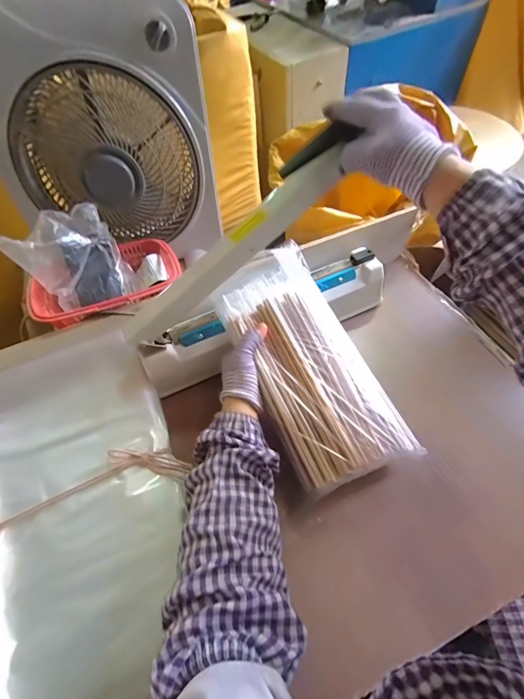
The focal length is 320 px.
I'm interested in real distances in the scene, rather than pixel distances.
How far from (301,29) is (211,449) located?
1.19 m

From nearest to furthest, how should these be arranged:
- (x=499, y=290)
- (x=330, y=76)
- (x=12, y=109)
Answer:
(x=499, y=290)
(x=12, y=109)
(x=330, y=76)

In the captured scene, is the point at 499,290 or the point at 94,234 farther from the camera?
the point at 94,234

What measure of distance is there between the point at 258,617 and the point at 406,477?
0.884 feet

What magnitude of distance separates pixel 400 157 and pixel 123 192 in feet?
1.39

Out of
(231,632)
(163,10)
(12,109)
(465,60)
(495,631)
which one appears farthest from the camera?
(465,60)

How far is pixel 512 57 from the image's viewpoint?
101.1 cm

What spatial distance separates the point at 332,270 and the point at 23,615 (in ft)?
1.87

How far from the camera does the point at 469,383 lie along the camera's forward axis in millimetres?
607

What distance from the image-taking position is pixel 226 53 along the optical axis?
0.63m

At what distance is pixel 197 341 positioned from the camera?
476 millimetres

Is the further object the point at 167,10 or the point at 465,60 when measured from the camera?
the point at 465,60

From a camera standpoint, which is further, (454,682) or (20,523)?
(20,523)

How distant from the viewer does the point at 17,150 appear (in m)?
0.48

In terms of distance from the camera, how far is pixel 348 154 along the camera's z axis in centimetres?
30.7

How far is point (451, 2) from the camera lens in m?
0.86

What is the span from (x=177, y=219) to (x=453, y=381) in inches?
23.50

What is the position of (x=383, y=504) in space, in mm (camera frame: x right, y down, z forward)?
(159, 204, 425)

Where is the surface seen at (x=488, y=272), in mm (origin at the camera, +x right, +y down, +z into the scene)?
(182, -62, 259)

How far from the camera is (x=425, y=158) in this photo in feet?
0.88

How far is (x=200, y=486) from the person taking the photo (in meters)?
0.34

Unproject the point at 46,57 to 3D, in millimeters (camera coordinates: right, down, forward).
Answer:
(-282, -382, 424)

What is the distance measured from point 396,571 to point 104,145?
698mm
